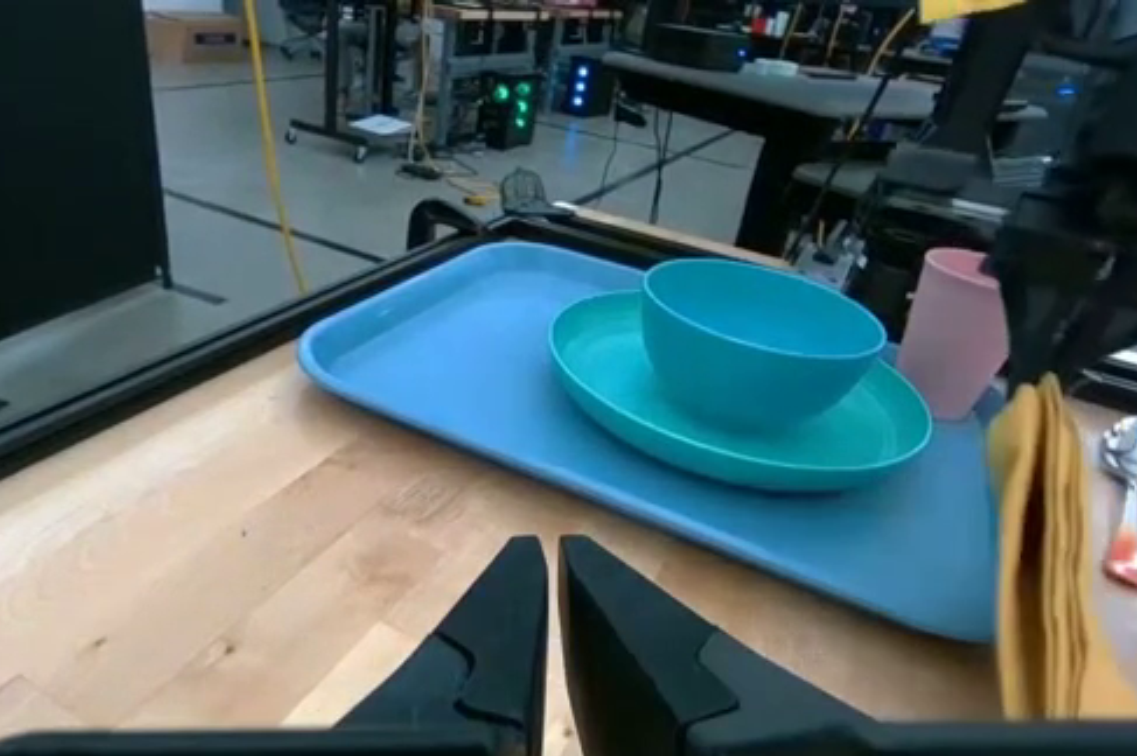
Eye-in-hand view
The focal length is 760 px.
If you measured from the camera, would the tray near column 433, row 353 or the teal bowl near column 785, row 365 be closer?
teal bowl
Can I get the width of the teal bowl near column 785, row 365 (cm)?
12.6
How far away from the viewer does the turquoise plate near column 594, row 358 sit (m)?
0.535
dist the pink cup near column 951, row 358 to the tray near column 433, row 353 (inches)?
14.2
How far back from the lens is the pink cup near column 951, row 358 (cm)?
51.9
